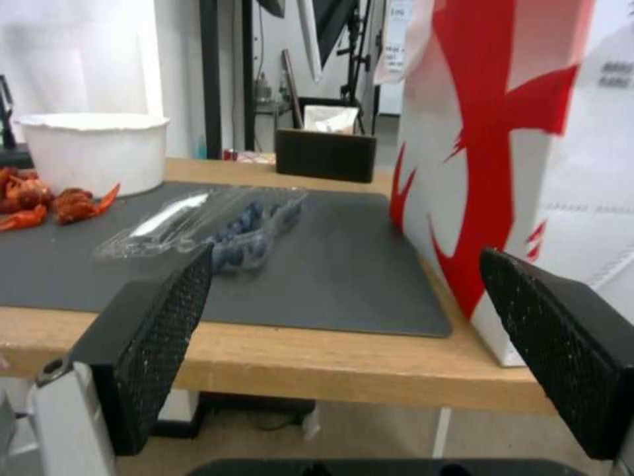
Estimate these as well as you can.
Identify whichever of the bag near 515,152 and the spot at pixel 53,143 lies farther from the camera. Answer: spot at pixel 53,143
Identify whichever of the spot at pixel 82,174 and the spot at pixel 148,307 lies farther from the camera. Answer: spot at pixel 82,174
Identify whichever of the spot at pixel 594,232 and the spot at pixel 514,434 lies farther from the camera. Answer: spot at pixel 514,434
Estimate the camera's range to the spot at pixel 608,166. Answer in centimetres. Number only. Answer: 18.7
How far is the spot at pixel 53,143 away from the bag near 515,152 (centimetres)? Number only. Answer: 59.2
